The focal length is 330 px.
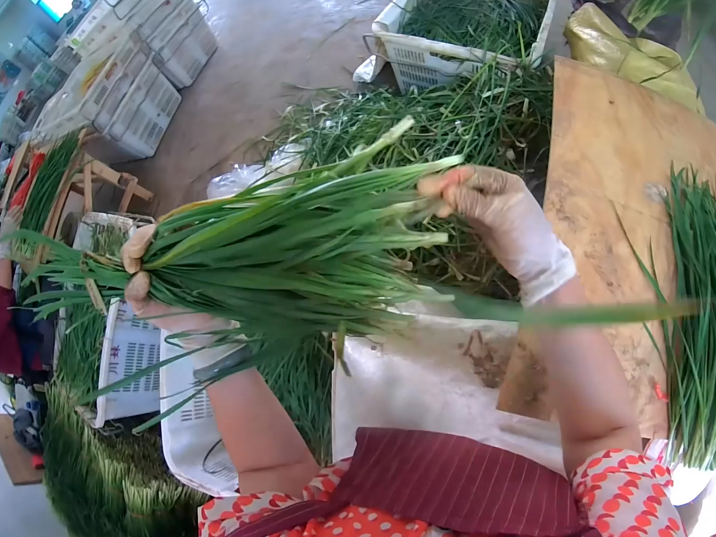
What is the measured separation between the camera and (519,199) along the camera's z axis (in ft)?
0.76

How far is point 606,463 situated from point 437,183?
273 mm

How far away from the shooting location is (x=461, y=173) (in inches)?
9.71

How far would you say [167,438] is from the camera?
61.0cm

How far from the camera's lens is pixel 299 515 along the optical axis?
198mm

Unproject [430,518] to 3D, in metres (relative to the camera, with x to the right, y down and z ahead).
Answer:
(0.047, 0.184, 0.185)

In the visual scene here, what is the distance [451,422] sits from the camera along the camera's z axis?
31.5 cm

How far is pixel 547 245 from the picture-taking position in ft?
0.75

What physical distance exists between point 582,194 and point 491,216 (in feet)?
0.81

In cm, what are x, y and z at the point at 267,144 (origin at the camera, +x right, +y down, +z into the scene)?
(-35.4, -47.2, 116.7)

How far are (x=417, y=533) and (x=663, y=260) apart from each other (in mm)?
439

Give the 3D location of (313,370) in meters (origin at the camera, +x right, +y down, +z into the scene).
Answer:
(-0.103, 0.229, 0.713)

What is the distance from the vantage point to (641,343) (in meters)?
0.29

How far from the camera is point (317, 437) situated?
72.3 cm

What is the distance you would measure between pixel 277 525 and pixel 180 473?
1.998 ft

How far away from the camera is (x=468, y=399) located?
14.27 inches
